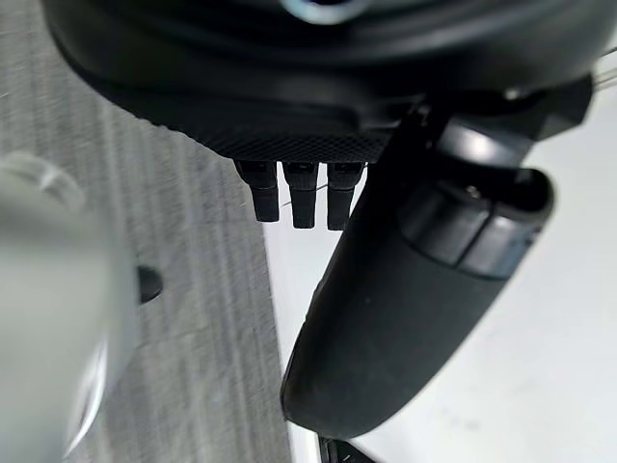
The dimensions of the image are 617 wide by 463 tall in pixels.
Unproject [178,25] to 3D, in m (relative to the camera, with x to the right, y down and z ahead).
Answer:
(-0.020, -0.030, 0.040)

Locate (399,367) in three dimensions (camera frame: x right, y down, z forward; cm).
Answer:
(1.5, 2.3, 5.5)

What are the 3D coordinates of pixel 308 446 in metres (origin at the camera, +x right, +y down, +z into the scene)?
(-0.029, 0.421, 0.601)

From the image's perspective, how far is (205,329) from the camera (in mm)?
581

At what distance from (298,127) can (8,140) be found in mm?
638

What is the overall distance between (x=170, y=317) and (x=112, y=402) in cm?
15.9

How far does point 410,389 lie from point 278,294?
0.606m

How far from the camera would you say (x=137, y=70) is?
0.154ft

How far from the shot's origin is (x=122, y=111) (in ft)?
1.760

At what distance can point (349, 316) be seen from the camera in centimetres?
5.2

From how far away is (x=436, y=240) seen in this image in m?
0.043

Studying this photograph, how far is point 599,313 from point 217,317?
58.1 cm

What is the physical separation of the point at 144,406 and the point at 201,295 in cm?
21.3

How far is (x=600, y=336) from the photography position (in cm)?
20.7

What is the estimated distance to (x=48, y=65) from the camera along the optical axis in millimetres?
477

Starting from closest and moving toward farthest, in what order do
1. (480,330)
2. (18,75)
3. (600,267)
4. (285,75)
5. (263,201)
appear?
(285,75) < (263,201) < (600,267) < (480,330) < (18,75)

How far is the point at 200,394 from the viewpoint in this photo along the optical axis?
56.4cm

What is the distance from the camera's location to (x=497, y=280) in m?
0.046

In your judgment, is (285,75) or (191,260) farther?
(191,260)

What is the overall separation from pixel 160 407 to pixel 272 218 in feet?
1.772

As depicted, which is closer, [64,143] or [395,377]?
[395,377]

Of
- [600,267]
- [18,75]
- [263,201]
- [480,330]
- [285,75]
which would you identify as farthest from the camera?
[18,75]

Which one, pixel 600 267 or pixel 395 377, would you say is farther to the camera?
pixel 600 267
